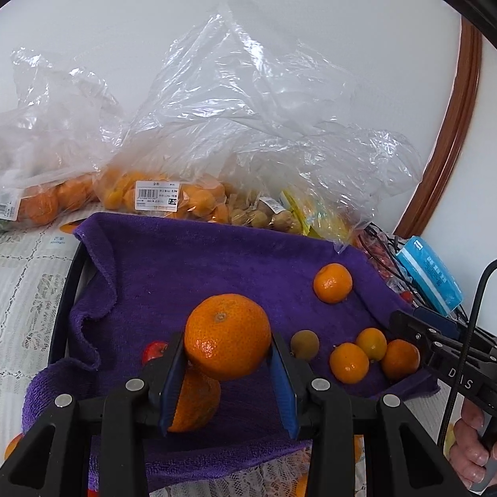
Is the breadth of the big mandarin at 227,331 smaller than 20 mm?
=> Nope.
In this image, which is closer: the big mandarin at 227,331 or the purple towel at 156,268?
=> big mandarin
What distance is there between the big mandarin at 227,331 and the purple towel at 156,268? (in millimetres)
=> 137
